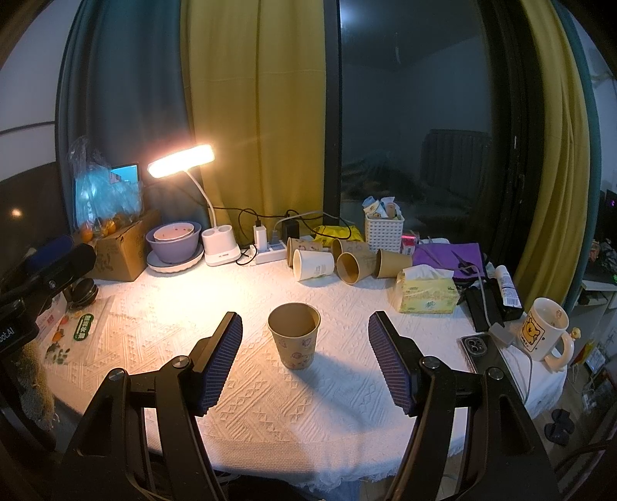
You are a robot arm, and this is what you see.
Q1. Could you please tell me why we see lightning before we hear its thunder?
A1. Light travels through air much faster than sound does, so the flash reaches us first.

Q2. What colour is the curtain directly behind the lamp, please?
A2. Mustard yellow

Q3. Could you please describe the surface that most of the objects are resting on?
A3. They are resting on a table covered with a pale, textured tablecloth.

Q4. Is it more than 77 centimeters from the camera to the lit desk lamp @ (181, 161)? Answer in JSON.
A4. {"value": false}

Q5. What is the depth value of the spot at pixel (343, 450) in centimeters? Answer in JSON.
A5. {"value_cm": 20.8}

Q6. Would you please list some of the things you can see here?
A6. I can see paper cups, a lamp, a mug, a tissue pack, a white basket, a cardboard box, a plastic bag and curtains.

